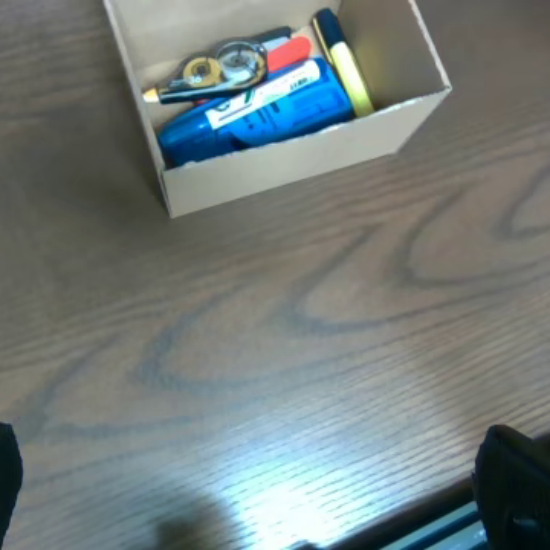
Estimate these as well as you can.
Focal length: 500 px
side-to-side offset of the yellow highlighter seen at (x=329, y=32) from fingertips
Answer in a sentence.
To be in line with the yellow highlighter seen at (x=329, y=32), the fingertips should slide 6.9 cm to the right.

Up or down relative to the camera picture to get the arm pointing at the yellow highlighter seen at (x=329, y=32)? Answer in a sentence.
In image space, the end effector points at the yellow highlighter seen at (x=329, y=32) after moving up.

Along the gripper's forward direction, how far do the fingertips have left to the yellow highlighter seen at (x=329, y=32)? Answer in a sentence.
Ignoring sideways offset, the yellow highlighter seen at (x=329, y=32) is ahead of the fingertips along the gripper's pointing direction by 37.3 cm.

